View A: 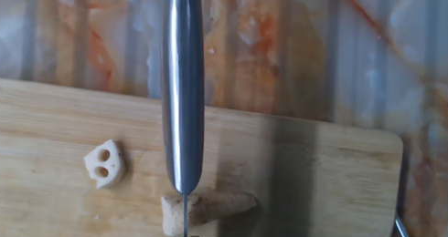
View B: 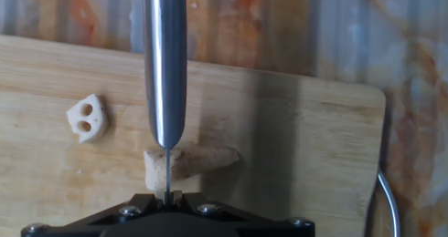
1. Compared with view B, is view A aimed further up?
Yes
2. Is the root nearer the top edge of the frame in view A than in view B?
No
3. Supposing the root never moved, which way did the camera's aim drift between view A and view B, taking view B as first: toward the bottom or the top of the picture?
The top
